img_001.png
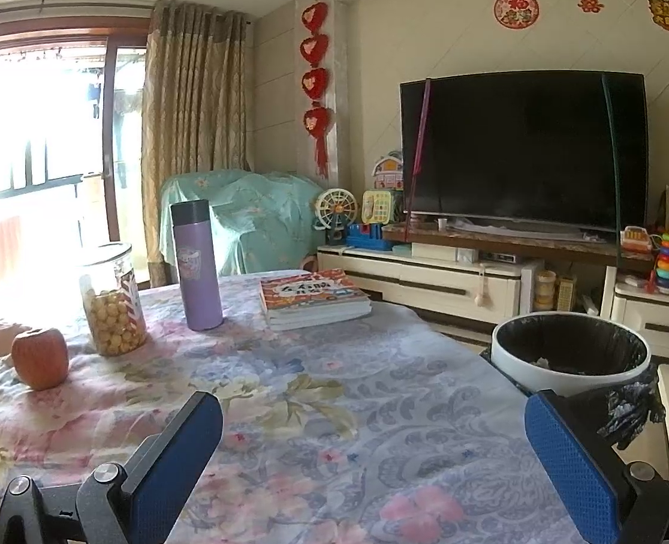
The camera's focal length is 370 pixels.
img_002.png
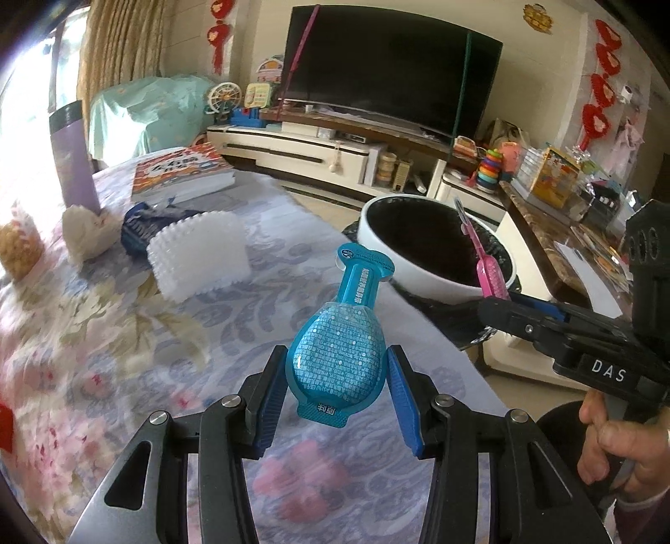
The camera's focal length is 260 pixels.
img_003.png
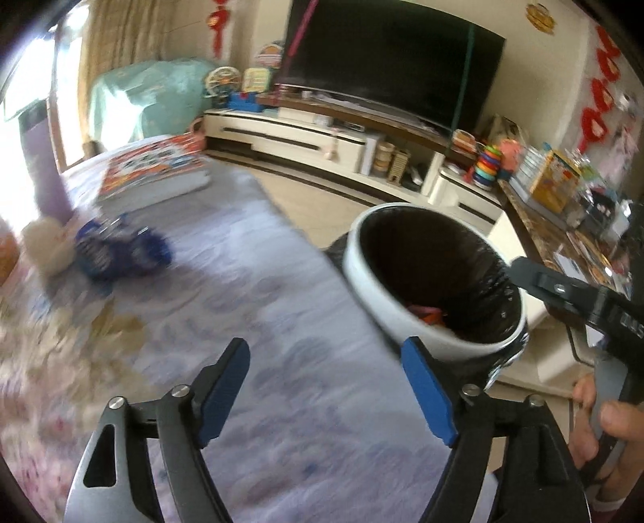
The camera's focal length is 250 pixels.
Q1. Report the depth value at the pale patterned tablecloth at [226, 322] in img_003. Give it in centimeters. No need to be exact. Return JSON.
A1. {"result_cm": 16}

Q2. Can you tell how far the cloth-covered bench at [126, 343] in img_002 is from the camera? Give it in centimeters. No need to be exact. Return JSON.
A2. {"result_cm": 16}

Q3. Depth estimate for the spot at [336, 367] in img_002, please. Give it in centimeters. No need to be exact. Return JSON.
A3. {"result_cm": 11}

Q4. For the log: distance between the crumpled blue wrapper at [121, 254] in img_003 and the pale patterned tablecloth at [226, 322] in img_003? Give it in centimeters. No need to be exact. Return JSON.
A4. {"result_cm": 11}

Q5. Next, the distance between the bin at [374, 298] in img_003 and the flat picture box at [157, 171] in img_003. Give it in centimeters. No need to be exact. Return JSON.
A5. {"result_cm": 29}

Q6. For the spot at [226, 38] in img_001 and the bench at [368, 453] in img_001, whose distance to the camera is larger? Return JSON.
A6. {"result": "spot at [226, 38] in img_001"}

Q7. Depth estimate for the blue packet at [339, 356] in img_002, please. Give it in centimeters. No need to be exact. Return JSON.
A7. {"result_cm": 11}

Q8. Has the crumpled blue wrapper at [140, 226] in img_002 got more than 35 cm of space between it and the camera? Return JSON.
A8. {"result": false}

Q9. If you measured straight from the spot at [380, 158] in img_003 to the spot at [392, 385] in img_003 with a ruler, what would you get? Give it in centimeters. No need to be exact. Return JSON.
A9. {"result_cm": 125}

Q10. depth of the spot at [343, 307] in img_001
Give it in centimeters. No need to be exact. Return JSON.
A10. {"result_cm": 52}

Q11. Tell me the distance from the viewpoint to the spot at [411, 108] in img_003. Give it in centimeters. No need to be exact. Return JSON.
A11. {"result_cm": 104}

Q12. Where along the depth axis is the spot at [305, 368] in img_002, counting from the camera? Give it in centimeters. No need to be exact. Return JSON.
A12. {"result_cm": 11}

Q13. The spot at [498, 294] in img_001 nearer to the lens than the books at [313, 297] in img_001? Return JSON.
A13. {"result": false}

